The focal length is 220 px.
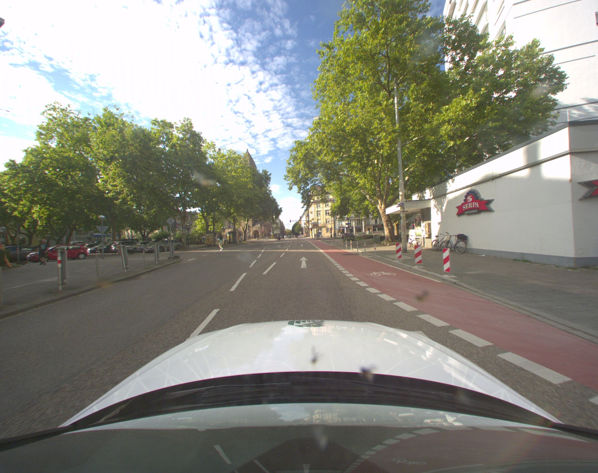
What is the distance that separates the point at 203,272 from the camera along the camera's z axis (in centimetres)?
967

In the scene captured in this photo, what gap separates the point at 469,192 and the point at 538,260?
457 cm

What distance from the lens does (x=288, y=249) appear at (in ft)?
74.3

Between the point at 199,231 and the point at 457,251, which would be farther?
the point at 199,231

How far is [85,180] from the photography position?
115 feet

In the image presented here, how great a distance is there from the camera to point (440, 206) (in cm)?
1476

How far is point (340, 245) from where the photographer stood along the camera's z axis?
28427 millimetres

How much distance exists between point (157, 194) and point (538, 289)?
103 ft

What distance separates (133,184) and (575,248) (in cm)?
3128

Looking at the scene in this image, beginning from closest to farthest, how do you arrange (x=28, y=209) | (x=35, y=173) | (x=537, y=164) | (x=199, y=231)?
(x=537, y=164) < (x=35, y=173) < (x=28, y=209) < (x=199, y=231)

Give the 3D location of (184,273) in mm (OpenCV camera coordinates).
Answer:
(-5041, 1599, 9489)

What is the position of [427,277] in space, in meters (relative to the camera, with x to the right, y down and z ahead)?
(4.07, 1.38, 7.32)

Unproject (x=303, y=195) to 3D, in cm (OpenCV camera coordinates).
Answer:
(7, -496, 2881)

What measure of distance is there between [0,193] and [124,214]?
32.2 m

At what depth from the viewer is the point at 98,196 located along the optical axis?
108 ft

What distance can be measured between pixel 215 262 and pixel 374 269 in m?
8.80

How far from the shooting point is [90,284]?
7.38 m

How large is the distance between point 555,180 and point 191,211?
153 ft

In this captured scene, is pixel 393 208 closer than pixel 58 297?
No

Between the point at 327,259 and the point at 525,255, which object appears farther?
the point at 327,259

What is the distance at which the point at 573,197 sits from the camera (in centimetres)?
699

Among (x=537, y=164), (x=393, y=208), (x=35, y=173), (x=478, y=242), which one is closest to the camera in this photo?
(x=537, y=164)

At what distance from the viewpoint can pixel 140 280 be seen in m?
8.49
